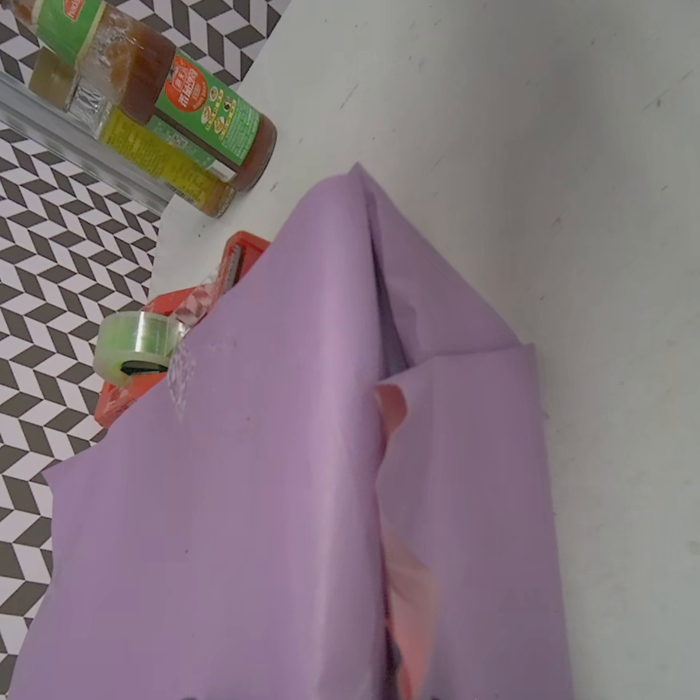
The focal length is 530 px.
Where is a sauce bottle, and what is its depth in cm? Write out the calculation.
Position in the image: (128, 62)
Edge pixels: (97, 89), (147, 26)
Apparent span = √((147 − 97)² + (89 − 26)²) = 80 px
True span ≈ 5.2 cm
Depth = focal length × true span / apparent span = 530 × 5.2 / 80 = 34.5 cm
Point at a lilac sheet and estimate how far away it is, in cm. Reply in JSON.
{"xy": [213, 598], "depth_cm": 11.7}
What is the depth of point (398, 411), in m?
0.106
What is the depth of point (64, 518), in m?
0.240
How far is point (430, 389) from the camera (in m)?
0.115
